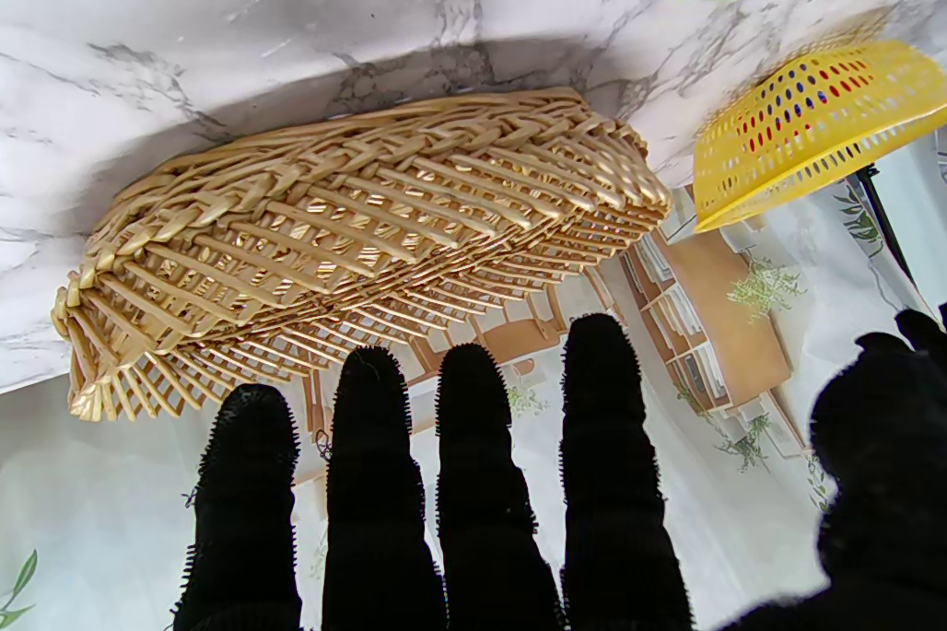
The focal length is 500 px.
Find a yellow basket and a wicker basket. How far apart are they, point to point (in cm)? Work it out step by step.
Yellow basket: at (854, 99), depth ≈ 30.0 cm
Wicker basket: at (306, 242), depth ≈ 16.9 cm
Offset in the image plane ≈ 30.1 cm
Depth offset = 30.0 − 16.9 = 13.1 cm
Straight-line distance = √(offset in the image plane² + depth offset²) = √(30.1² + 13.1²) = 32.8 cm
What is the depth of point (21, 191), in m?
0.17
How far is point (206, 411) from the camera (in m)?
0.61
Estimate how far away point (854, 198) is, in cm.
114.0
